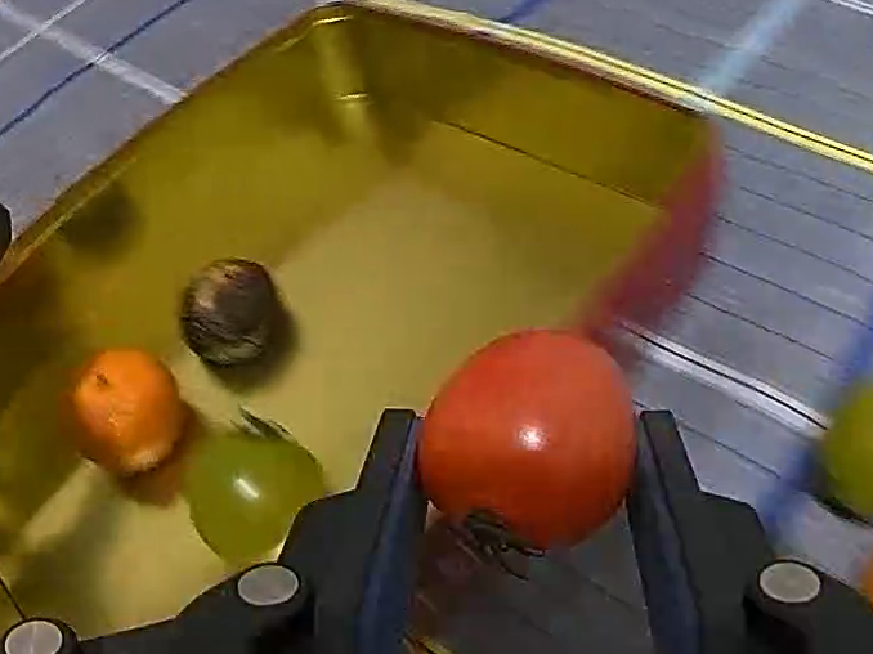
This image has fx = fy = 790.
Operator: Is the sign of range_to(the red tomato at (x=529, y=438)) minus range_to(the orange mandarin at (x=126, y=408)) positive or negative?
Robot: Negative
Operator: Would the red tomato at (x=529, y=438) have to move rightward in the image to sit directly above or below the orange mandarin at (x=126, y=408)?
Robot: No
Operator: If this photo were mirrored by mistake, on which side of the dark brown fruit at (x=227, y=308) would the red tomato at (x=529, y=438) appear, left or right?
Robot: Left
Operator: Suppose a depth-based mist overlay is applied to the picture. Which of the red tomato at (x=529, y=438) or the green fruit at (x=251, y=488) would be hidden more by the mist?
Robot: The green fruit
